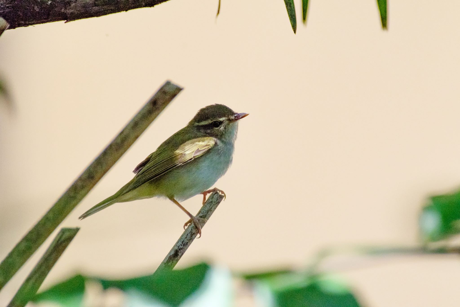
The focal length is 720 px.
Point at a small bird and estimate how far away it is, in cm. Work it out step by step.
Pixel: (185, 162)
Edge pixels: (80, 218), (247, 115)
Apparent size = √((247 - 80)² + (218 - 115)²) = 196 px
Actual size ≈ 11.0 cm
Depth = focal length × actual size / apparent size = 720 × 11.0 / 196 = 40.4 cm
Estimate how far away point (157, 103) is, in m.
0.240
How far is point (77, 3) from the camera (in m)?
0.246
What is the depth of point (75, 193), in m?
0.232
